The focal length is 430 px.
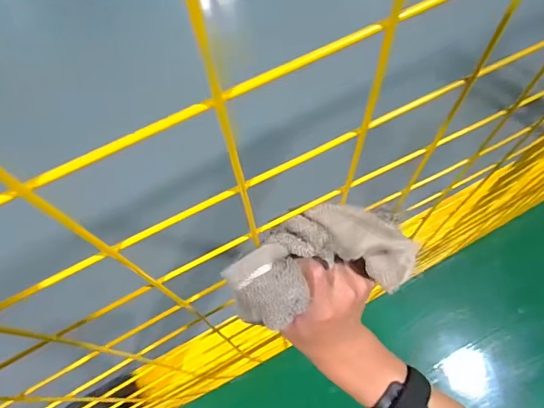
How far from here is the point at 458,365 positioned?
1.38 m

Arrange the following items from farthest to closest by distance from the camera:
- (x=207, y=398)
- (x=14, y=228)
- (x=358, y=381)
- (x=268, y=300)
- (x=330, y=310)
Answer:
1. (x=207, y=398)
2. (x=14, y=228)
3. (x=358, y=381)
4. (x=330, y=310)
5. (x=268, y=300)

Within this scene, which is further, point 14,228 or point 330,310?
point 14,228

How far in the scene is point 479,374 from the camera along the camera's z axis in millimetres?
1352

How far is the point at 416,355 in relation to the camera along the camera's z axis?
141.5cm

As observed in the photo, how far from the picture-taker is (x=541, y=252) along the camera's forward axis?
1.37 m

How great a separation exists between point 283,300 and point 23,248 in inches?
11.89

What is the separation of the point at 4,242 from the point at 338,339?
1.082 ft

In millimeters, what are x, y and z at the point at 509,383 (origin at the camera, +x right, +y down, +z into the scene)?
(732, 554, 1314)

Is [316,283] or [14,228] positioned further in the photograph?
[14,228]

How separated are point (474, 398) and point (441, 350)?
176 millimetres

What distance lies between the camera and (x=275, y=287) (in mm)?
276

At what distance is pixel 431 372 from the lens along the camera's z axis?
1.41 metres

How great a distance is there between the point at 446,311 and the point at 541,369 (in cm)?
30.3

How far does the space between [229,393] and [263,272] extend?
3.702ft

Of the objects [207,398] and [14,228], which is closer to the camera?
[14,228]

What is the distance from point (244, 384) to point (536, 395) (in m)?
0.88

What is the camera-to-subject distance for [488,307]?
4.332ft

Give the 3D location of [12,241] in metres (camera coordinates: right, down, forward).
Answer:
(-0.254, 0.037, 0.418)

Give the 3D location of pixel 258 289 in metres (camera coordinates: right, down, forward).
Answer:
(-0.009, 0.056, 0.277)

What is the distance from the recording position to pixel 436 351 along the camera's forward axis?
1.40 m

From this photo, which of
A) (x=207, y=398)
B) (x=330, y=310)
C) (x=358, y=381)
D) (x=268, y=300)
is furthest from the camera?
(x=207, y=398)

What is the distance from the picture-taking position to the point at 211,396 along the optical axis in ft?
4.17
